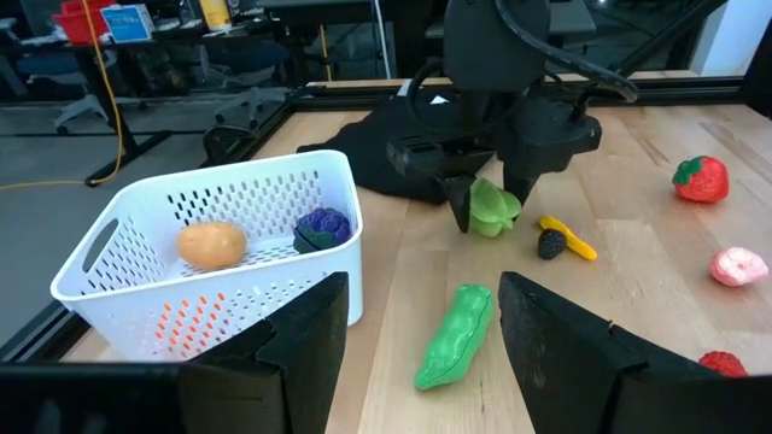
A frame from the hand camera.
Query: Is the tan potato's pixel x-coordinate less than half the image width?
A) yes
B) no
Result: A
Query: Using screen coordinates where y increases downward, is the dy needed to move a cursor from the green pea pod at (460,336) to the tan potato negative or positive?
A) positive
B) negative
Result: B
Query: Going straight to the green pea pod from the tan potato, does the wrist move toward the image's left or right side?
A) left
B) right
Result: B
